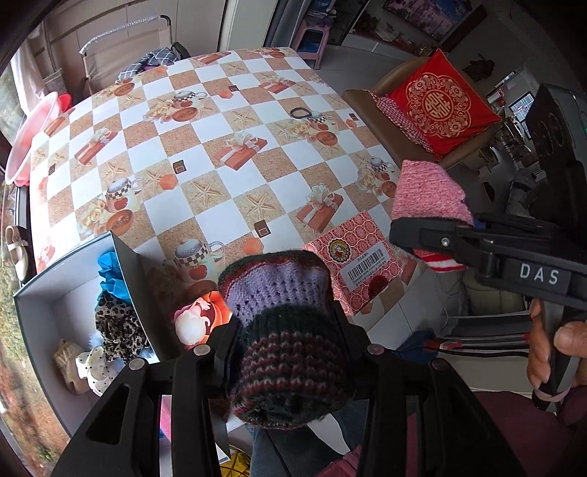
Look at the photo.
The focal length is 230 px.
What is the depth value of the spot at (259, 291), in inches?
It's 3.5 in away.
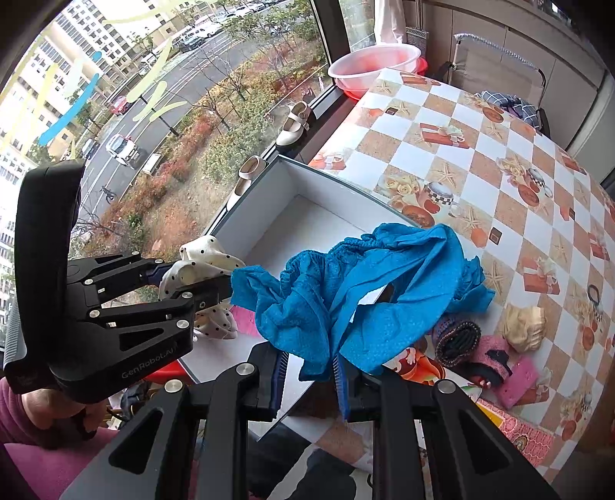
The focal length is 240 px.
What is the depth value of the spot at (325, 329), in inches?
It's 3.6 in away.
